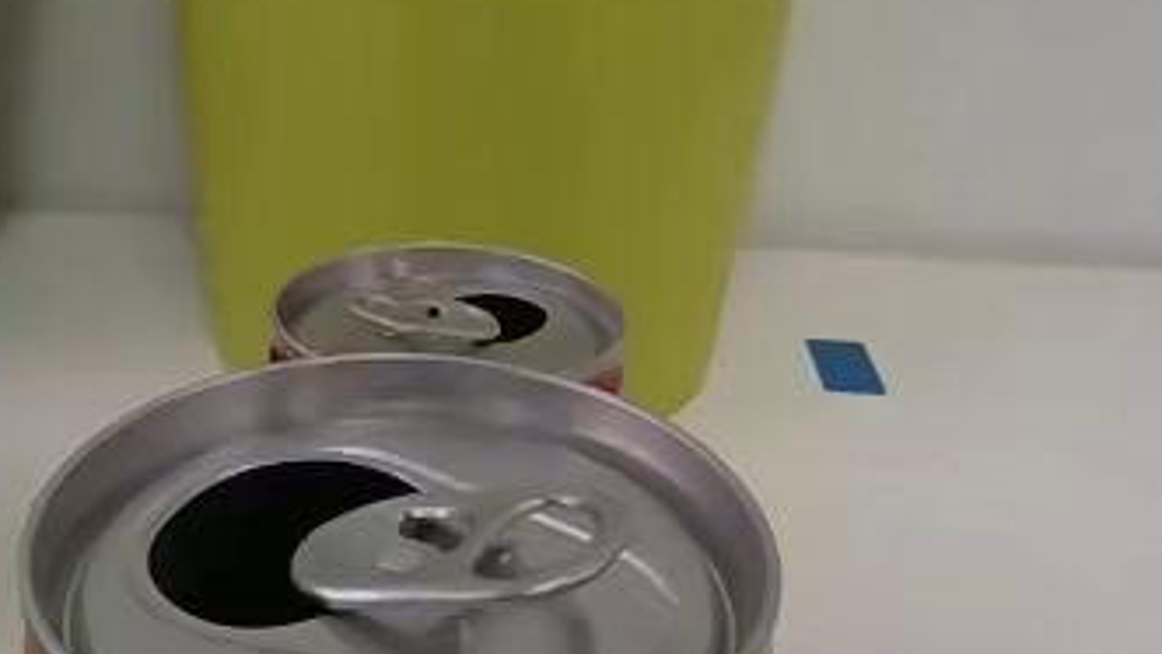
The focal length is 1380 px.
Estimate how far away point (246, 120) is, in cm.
36.4
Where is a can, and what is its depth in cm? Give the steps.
Position in the image: (502, 309)
Edge pixels: (282, 292), (619, 327)
Size in the image = √((619 - 282)² + (327 - 292)²) = 339 px
Real size ≈ 5.1 cm
Distance = focal length · real size / size in the image = 1380 · 5.1 / 339 = 20.8 cm
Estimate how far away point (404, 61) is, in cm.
33.1
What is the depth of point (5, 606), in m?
0.303
